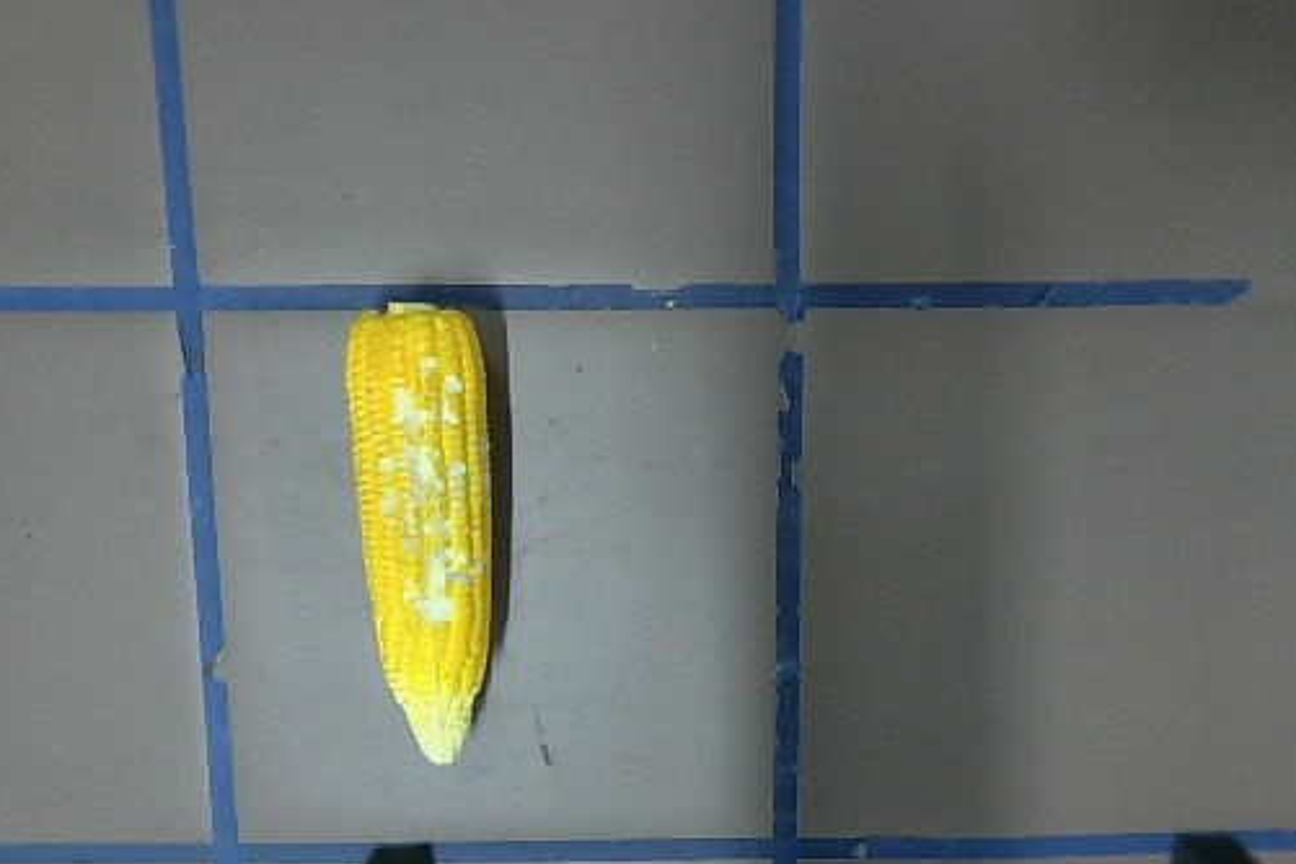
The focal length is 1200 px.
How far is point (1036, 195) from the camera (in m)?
0.47
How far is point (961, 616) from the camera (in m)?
0.50
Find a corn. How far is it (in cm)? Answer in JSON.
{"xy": [415, 376], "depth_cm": 43.4}
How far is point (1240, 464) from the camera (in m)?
0.49
